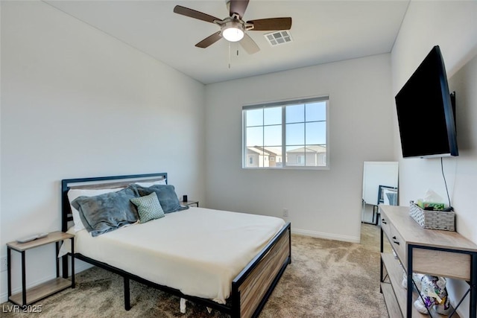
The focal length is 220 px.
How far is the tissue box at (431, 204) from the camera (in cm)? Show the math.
Edges: (416, 203), (445, 208)
True size ≈ 20.7 cm
Size in pixels = √((445 - 416)² + (208 - 203)²) = 29 px
Distance = focal length · true size / size in pixels = 220 · 20.7 / 29 = 157.0 cm
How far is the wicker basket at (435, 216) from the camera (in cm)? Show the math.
Edges: (409, 212), (455, 223)
True size ≈ 31.6 cm
Size in pixels = √((455 - 409)² + (223 - 212)²) = 47 px
Distance = focal length · true size / size in pixels = 220 · 31.6 / 47 = 147.9 cm
